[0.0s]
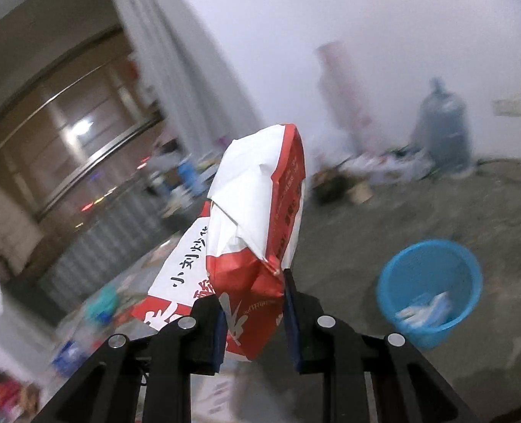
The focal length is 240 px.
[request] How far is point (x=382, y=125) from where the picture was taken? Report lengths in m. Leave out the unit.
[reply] 1.25
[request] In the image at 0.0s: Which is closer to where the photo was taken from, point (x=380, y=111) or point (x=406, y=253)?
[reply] point (x=406, y=253)
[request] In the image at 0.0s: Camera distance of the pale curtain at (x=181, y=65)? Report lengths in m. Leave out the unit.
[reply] 1.22
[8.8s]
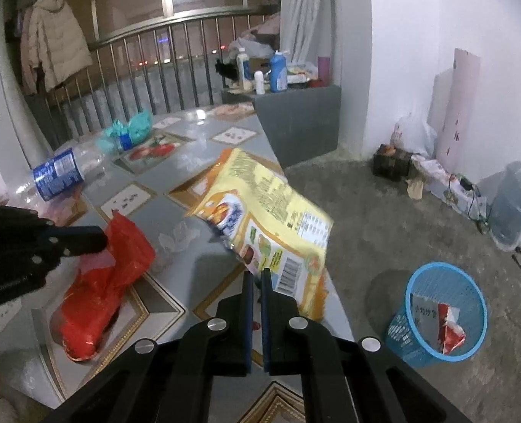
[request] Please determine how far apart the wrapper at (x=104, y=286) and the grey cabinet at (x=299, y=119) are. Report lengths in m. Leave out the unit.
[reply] 1.10
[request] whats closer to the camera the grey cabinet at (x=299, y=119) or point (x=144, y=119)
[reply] point (x=144, y=119)
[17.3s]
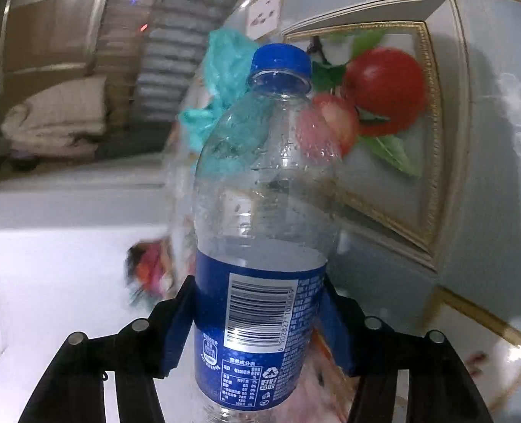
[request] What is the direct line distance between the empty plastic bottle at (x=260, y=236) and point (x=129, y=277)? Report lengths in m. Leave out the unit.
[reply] 1.45
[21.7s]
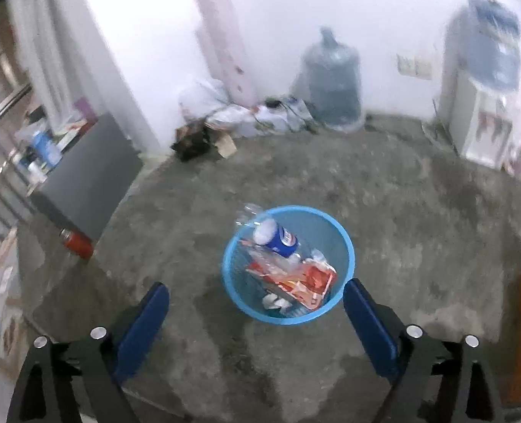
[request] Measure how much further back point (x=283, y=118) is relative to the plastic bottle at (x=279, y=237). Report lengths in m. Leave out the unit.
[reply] 0.56
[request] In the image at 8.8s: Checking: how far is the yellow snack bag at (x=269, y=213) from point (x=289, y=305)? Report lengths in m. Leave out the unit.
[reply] 0.07
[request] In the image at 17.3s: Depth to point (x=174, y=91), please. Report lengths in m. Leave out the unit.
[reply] 1.97
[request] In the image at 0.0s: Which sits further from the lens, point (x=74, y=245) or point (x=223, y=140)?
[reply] point (x=74, y=245)
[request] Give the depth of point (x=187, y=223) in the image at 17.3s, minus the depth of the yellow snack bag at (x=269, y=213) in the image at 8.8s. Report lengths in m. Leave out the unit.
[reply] 0.21
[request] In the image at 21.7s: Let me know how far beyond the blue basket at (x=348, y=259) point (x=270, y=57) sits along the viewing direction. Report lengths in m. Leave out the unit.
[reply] 0.67
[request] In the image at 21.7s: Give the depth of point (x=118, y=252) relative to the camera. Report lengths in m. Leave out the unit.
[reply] 0.85
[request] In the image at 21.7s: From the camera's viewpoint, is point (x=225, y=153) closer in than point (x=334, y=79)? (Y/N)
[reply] N
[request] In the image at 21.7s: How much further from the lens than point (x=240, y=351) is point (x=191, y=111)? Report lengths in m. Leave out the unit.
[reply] 0.65
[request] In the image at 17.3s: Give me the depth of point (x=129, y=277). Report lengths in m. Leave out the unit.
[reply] 1.24
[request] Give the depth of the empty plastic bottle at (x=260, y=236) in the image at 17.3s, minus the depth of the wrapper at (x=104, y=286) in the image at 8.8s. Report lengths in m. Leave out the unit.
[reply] -0.05
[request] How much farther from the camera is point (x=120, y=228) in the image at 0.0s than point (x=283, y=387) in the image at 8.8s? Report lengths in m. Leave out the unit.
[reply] 2.05
